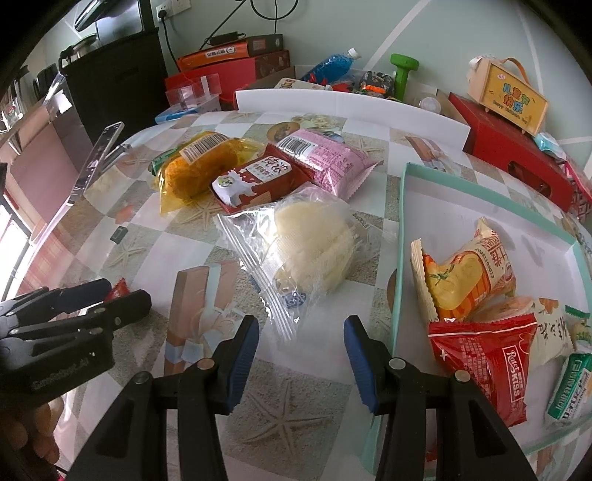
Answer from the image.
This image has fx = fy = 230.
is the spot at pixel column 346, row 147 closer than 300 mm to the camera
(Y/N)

Y.

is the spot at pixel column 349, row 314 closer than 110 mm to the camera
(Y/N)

N.

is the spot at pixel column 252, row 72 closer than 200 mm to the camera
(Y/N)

N.

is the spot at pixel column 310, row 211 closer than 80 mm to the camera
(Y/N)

N.

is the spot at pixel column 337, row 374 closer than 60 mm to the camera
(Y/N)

N.

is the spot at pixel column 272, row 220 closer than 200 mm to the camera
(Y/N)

Y.

